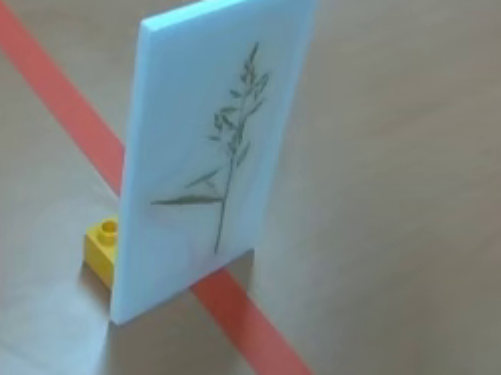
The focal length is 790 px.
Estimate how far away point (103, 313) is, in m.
0.33
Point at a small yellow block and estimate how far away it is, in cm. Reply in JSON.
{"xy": [101, 239], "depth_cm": 32.6}
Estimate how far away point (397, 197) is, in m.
0.40
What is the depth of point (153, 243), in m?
0.30
